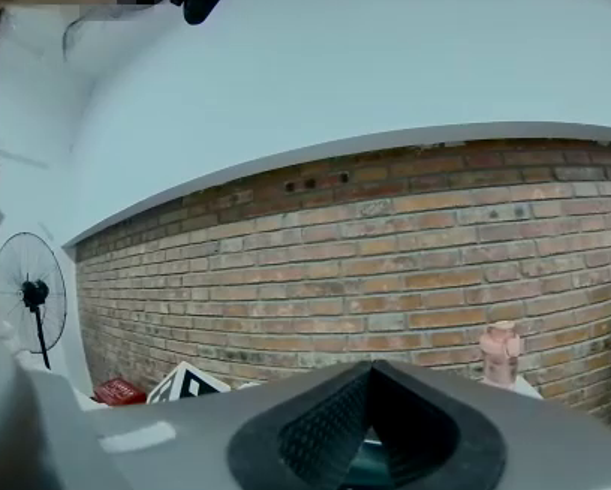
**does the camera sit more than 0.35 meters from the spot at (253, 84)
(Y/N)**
Y

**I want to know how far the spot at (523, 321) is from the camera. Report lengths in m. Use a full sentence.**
The spot at (523, 321) is at a depth of 0.441 meters.

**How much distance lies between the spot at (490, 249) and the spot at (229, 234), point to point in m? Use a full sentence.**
From the spot at (490, 249) to the spot at (229, 234) it is 0.908 meters.

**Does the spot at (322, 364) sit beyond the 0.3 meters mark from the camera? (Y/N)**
Y

